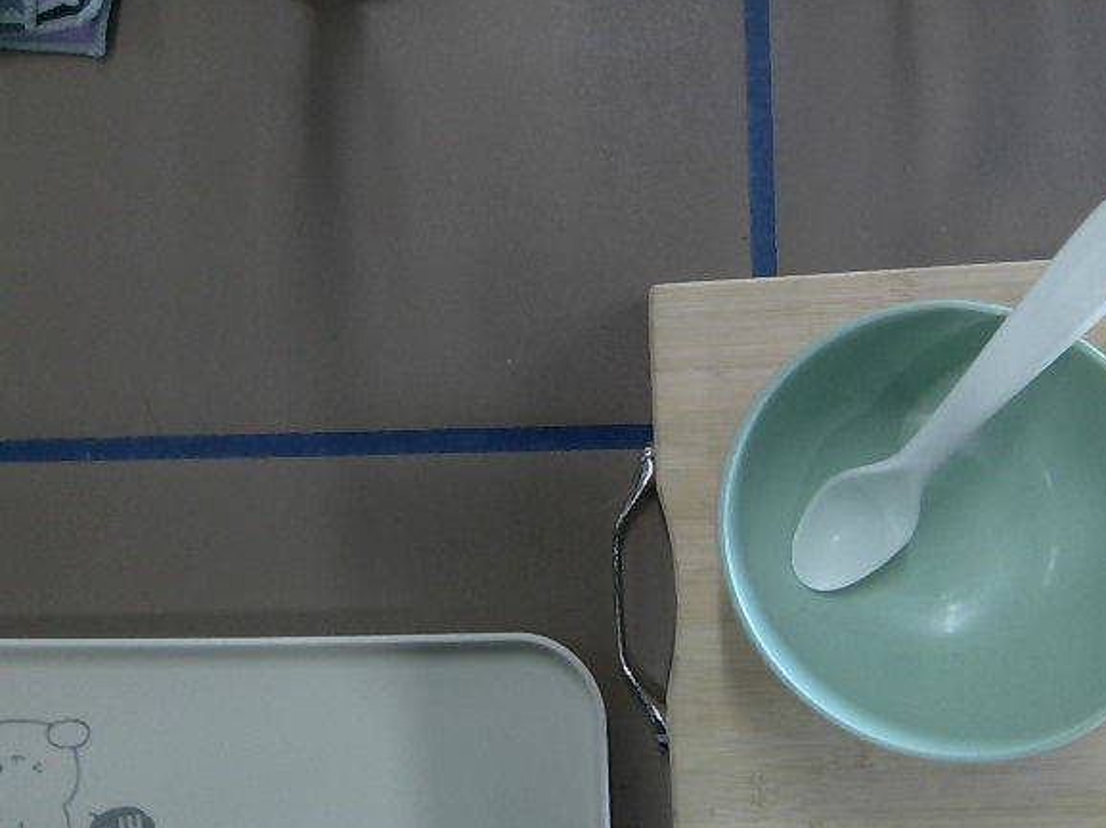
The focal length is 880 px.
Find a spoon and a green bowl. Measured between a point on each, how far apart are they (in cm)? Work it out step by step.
Spoon: at (862, 515), depth ≈ 29.9 cm
Green bowl: at (1030, 605), depth ≈ 29.1 cm
Gap in the image plane ≈ 6.0 cm
Depth gap = 29.9 − 29.1 = 0.8 cm
Distance = √(gap in the image plane² + depth gap²) = √(6.0² + 0.8²) = 6.1 cm
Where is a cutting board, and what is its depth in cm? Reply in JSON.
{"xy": [768, 777], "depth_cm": 33.0}
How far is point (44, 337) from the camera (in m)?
0.385
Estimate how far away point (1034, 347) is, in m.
0.257
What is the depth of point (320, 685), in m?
0.363
